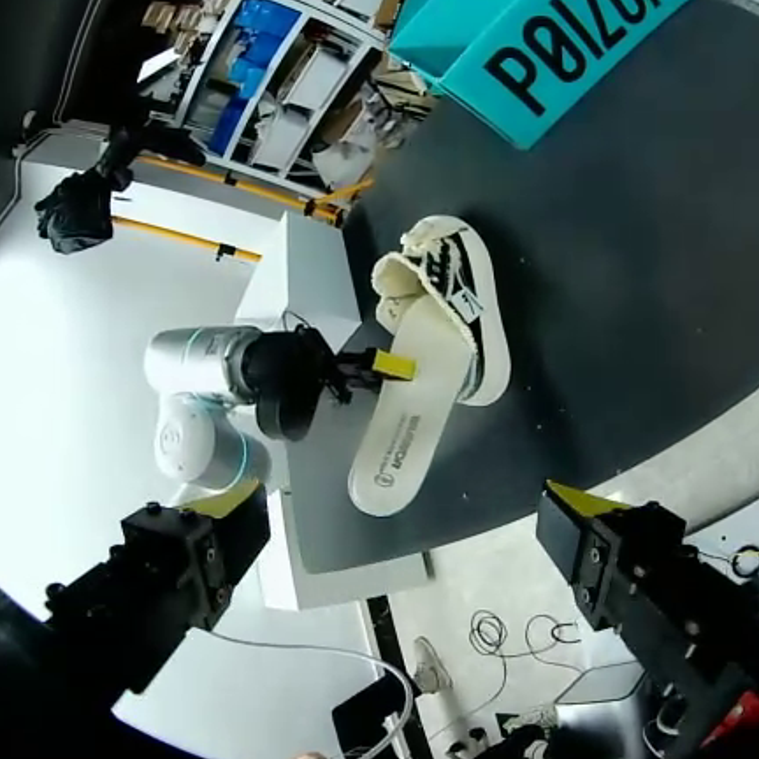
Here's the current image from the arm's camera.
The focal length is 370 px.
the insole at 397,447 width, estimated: 2.6 inches
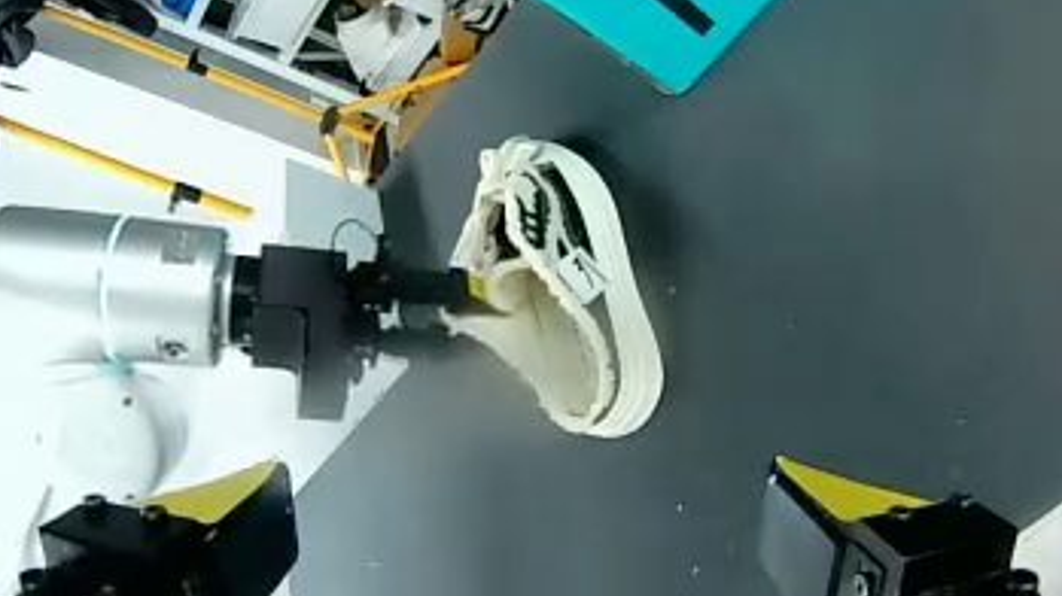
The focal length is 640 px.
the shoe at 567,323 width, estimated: 5.0 inches
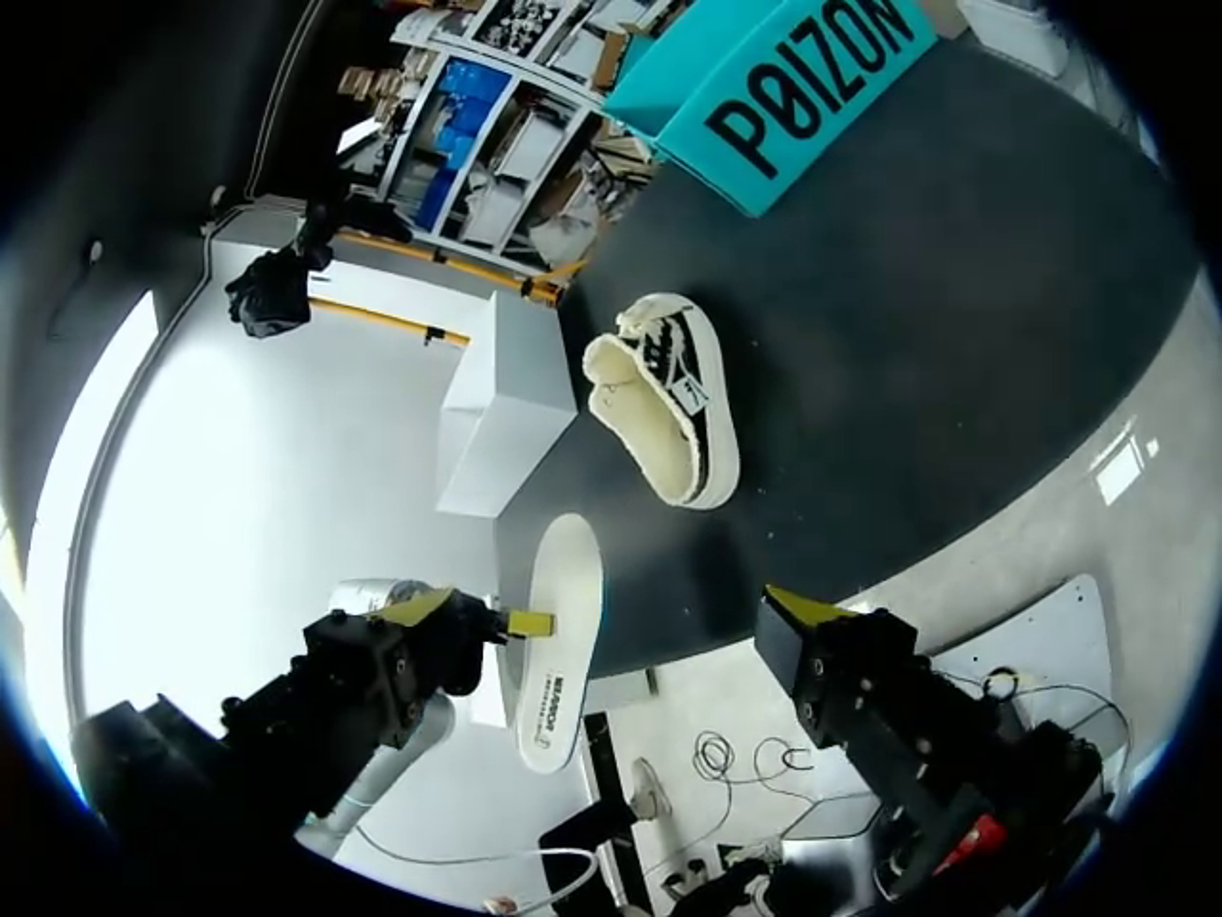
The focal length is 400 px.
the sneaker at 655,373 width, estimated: 5.1 inches
